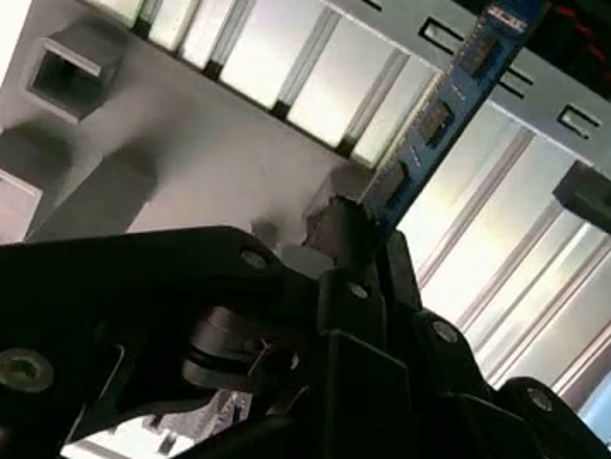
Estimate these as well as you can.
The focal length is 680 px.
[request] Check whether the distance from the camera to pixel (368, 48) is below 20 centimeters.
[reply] nope
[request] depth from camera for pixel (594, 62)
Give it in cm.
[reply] 19.9 centimeters, roughly.
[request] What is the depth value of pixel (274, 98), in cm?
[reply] Close to 35.9 centimeters.
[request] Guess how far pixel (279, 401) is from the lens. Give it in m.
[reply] It's 0.104 meters away.
